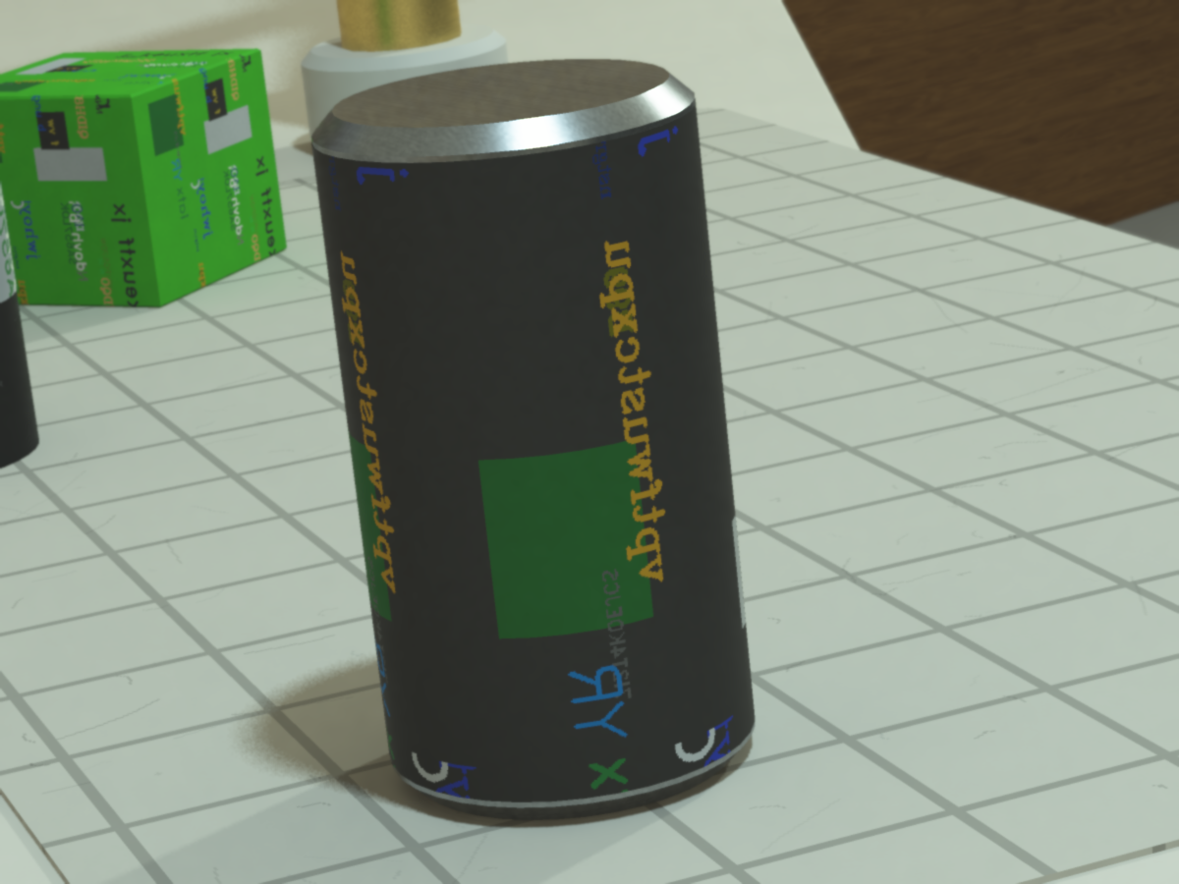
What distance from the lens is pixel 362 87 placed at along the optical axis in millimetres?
1188

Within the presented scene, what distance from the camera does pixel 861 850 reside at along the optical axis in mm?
568

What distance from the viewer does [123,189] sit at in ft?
3.281

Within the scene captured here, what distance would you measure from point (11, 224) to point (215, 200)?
0.061 m

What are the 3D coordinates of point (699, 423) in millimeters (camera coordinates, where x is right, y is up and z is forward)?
(19, 3, 587)

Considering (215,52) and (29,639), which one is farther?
(215,52)

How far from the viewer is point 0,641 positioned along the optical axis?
2.366 ft

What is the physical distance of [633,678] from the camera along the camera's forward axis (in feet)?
1.921

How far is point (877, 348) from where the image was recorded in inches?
34.57

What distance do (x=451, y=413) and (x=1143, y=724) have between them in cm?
13.7

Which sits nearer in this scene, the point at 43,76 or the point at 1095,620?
the point at 1095,620

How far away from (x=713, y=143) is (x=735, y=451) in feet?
1.221

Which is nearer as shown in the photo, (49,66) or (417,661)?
(417,661)

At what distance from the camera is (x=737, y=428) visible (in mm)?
820

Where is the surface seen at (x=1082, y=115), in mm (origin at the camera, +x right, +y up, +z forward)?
(724, 480, 5069)

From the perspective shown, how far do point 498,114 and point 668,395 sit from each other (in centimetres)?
5.5

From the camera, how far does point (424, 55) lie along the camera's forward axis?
1187 mm
